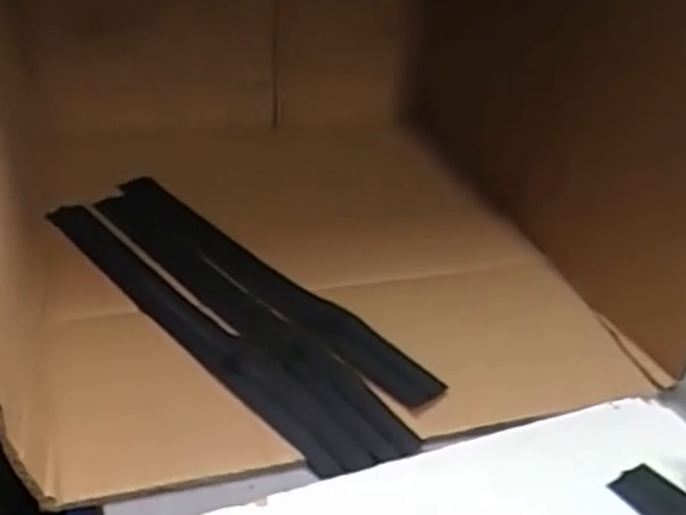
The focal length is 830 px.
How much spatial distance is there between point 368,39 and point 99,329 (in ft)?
1.99

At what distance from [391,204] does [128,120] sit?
26.0 centimetres

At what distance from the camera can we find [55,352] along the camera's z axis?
520 millimetres

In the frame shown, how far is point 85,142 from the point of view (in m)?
0.78

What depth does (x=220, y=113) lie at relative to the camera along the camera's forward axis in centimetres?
77.1

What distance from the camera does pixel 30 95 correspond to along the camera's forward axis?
29.05 inches

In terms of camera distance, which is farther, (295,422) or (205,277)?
(205,277)

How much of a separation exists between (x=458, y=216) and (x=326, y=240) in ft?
0.41

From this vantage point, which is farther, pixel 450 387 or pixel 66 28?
pixel 66 28

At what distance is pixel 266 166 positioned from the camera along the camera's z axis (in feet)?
2.51

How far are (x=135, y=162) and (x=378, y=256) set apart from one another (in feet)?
0.82

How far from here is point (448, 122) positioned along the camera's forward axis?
1342mm

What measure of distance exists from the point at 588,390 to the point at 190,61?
1.499 ft

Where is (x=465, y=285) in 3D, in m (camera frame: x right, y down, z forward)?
(0.088, 0.020, 0.590)

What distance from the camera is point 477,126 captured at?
136.7 cm

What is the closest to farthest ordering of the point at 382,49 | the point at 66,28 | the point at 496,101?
1. the point at 66,28
2. the point at 382,49
3. the point at 496,101

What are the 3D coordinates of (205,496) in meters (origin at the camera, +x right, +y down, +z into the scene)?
(-0.072, 0.125, 0.435)

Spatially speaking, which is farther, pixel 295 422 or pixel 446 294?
pixel 446 294

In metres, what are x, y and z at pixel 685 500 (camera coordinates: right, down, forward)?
(0.177, 0.126, 0.424)

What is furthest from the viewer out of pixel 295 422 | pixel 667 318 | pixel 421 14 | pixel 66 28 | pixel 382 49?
pixel 382 49

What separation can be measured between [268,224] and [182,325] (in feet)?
0.85

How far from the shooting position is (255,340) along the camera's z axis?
532 mm

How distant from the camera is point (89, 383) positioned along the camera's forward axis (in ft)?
1.67
